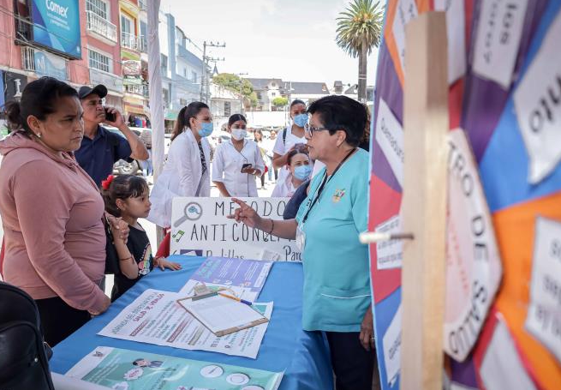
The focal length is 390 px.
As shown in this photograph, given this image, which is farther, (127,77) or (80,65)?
(127,77)

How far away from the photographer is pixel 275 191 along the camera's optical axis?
4190 mm

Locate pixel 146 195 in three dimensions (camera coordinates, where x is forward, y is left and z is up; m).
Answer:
(2.31, 0.79, -0.01)

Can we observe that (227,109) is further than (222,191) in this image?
Yes

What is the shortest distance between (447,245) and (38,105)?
1659 millimetres

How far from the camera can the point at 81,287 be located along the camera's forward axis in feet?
5.05

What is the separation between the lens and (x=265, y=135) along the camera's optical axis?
1573 inches

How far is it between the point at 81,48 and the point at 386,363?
23.0 m

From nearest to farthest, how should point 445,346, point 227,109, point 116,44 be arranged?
point 445,346
point 116,44
point 227,109

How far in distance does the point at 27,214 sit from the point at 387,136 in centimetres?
131

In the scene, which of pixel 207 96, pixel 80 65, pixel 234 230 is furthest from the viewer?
pixel 207 96

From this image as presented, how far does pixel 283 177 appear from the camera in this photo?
422cm

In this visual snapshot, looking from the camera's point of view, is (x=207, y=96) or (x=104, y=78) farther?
(x=207, y=96)

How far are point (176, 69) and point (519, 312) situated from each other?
47.4m

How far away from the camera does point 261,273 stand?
2.20 metres

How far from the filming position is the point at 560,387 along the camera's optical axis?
12.8 inches

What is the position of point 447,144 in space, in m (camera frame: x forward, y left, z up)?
(0.46, -0.20, 0.06)

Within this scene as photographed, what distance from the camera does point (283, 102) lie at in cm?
7439

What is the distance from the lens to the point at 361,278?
60.0 inches

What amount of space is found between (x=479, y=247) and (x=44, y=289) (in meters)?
1.66

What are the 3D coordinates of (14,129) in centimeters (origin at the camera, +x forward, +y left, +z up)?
(164, 110, 27)

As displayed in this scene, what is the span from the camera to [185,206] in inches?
113

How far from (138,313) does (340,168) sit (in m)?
1.05
